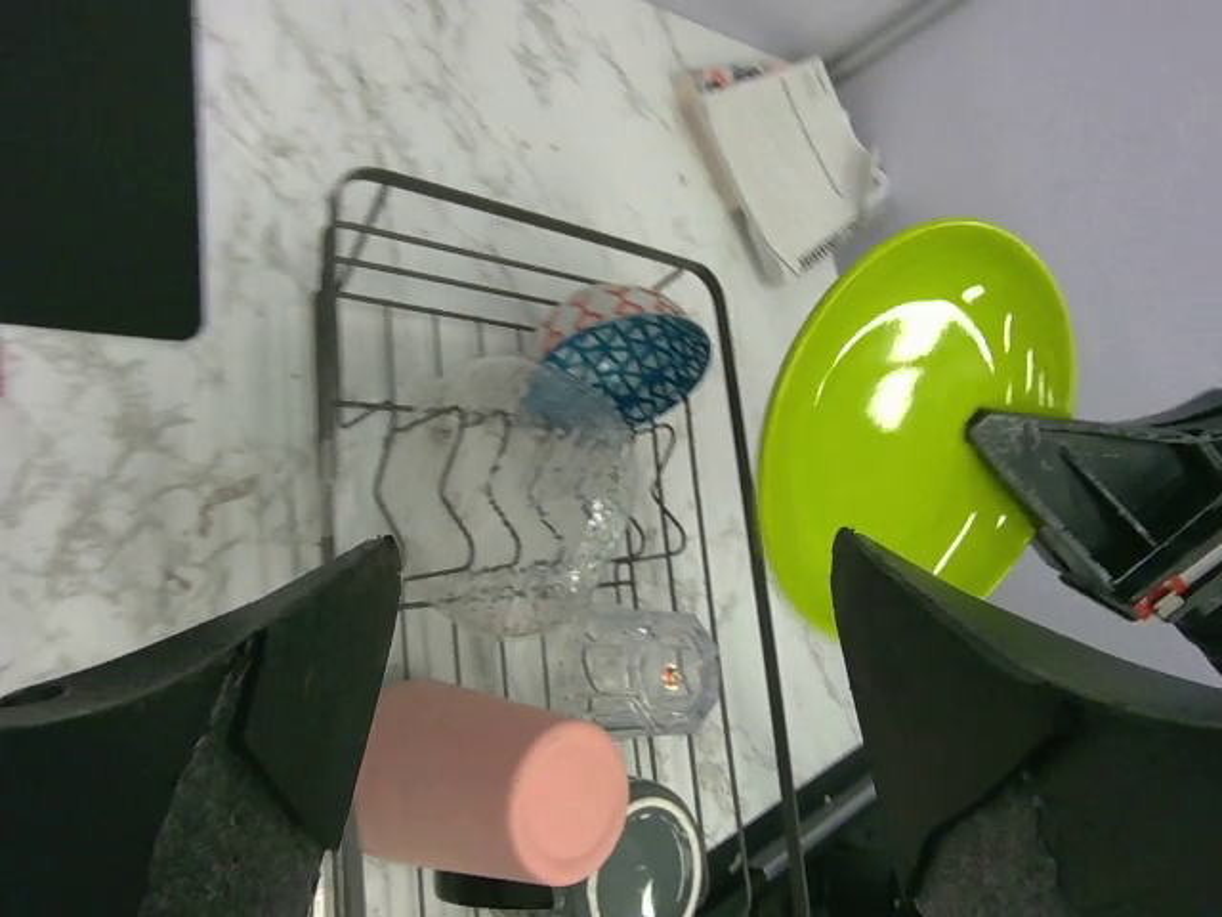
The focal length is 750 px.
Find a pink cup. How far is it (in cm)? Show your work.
Location: (478, 784)
Opposite edges: (473, 874), (515, 704)
Span in pixels = sqrt((515 - 473)^2 + (874 - 704)^2) = 175 px
Real span: about 6.7 cm
Distance = focal length * real span / span in pixels = 750 * 6.7 / 175 = 28.7 cm
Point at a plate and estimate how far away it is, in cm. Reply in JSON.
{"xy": [944, 325], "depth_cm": 26.4}
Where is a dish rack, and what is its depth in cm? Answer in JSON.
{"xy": [443, 276], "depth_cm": 48.0}
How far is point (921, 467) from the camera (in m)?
0.28
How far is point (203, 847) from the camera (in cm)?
8.0
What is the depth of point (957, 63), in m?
0.76
